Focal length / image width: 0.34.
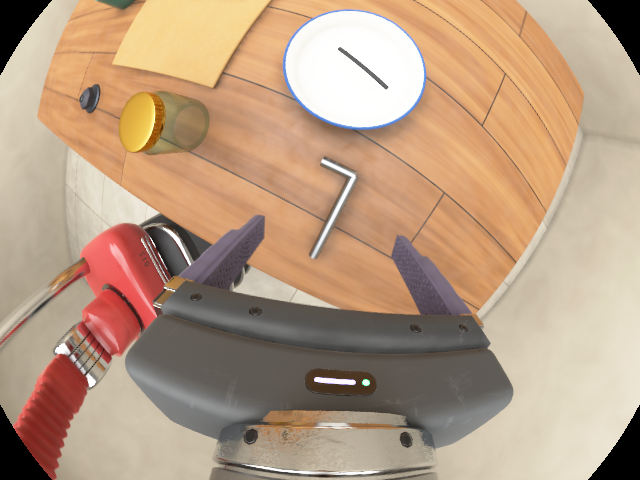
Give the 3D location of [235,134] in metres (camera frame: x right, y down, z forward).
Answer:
(-0.127, -0.159, 0.283)

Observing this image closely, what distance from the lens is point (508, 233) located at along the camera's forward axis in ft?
1.045

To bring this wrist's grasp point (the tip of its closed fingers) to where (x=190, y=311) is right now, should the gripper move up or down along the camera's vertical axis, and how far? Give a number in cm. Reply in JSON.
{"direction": "down", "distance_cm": 2.8}

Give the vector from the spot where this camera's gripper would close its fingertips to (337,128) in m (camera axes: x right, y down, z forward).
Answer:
(0.015, -0.153, 0.068)

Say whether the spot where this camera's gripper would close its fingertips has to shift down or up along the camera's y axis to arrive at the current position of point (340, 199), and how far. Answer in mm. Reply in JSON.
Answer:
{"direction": "up", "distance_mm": 54}

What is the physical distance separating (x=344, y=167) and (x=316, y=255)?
14.0cm

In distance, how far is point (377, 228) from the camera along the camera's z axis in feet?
1.086

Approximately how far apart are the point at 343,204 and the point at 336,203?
1.0 centimetres

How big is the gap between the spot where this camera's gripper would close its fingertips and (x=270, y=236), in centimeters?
16.4

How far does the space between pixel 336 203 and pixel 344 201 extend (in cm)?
1.2

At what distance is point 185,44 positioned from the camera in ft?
0.679

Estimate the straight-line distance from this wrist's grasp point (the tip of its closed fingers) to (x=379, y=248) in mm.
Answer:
162

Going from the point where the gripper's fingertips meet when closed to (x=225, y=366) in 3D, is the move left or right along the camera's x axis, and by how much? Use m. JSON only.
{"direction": "left", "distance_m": 0.035}

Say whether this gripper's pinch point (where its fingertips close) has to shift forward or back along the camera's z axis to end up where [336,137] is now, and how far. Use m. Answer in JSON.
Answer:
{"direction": "forward", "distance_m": 0.073}

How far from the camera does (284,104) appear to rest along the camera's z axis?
265 mm

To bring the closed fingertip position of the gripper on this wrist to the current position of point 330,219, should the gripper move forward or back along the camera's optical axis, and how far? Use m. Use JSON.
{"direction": "forward", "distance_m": 0.106}

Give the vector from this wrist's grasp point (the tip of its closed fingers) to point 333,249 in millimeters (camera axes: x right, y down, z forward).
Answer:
(12, 19, 140)

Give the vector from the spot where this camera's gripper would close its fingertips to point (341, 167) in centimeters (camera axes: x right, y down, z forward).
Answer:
(1.9, -9.6, 7.6)

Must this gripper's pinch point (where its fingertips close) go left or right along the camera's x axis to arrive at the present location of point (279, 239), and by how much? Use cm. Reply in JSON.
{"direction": "left", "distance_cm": 7.5}

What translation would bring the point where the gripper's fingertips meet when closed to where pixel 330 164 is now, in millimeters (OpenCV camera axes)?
(4, -99, 74)
